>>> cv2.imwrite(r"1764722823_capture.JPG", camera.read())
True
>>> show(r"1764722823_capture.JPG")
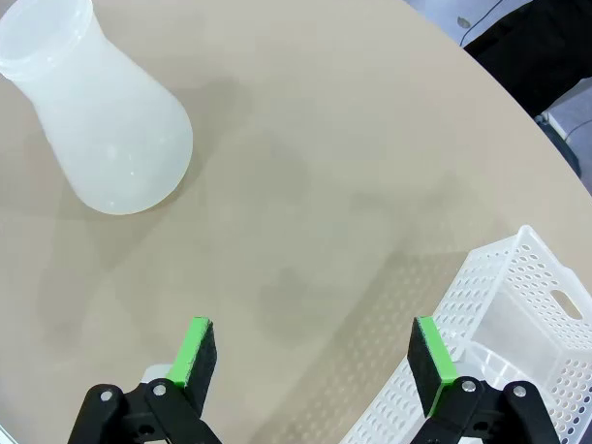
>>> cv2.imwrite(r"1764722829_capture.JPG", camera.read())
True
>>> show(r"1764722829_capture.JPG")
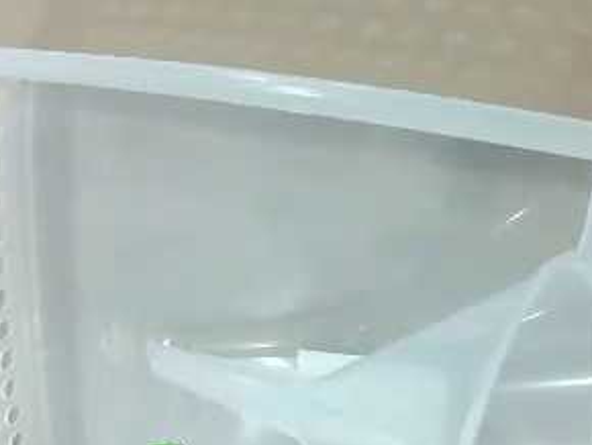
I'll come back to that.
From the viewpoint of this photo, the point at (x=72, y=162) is 241 millimetres away.
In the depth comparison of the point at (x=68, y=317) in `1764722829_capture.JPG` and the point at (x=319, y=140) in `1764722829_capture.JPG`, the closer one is the point at (x=319, y=140) in `1764722829_capture.JPG`.
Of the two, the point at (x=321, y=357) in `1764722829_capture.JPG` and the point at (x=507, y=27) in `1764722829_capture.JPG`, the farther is the point at (x=321, y=357) in `1764722829_capture.JPG`.
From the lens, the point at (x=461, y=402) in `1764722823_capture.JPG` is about 78 millimetres away.
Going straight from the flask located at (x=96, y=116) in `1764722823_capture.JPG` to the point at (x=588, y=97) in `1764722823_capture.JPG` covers 2653 millimetres.
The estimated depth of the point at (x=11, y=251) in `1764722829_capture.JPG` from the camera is 251 millimetres.
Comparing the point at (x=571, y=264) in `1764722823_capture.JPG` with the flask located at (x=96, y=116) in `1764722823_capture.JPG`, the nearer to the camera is the flask located at (x=96, y=116) in `1764722823_capture.JPG`.
